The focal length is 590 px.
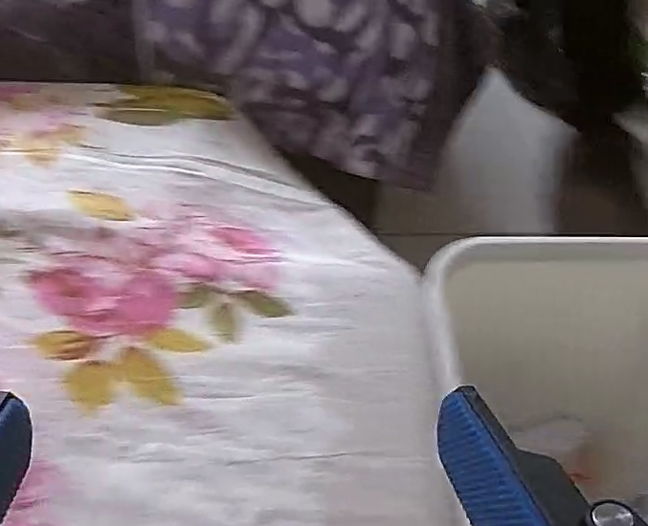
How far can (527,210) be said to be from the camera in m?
0.778

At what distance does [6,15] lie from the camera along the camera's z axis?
0.451 metres

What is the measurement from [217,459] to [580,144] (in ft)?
2.812

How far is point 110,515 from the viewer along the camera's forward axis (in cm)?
22.3

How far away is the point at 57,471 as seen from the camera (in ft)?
0.767

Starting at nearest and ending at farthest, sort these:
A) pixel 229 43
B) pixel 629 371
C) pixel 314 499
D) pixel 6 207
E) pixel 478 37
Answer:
1. pixel 314 499
2. pixel 6 207
3. pixel 629 371
4. pixel 229 43
5. pixel 478 37

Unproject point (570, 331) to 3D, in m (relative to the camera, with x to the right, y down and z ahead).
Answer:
(0.178, 0.049, 0.396)

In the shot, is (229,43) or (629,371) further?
(229,43)

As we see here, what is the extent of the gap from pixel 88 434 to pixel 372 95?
360mm

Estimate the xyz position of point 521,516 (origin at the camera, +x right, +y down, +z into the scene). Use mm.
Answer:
(32, 40, 84)

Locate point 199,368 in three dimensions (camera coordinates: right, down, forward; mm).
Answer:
(-59, 51, 278)

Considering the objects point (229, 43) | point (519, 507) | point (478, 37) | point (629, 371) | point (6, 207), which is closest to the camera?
point (519, 507)

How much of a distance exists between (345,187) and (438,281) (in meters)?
0.360

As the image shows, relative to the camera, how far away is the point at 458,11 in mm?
539

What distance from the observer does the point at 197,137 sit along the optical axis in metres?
0.415

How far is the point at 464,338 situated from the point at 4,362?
0.931 ft

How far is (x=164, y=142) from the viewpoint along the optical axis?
15.86 inches

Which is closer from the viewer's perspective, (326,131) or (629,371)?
(629,371)

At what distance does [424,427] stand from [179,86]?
0.375 m

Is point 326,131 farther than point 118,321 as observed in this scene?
Yes

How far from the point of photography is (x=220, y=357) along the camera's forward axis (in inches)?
11.17

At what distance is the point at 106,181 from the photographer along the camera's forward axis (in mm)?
364

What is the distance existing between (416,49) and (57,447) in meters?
0.426
